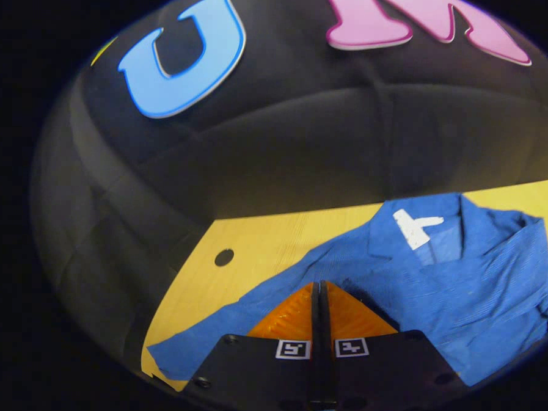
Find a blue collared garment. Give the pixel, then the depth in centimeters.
(473, 285), 12.4 centimeters
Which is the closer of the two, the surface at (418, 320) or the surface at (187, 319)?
The surface at (418, 320)
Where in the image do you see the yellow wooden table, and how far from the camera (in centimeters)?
(267, 240), 41.1 centimeters
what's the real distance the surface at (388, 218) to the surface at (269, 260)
23.6 centimeters
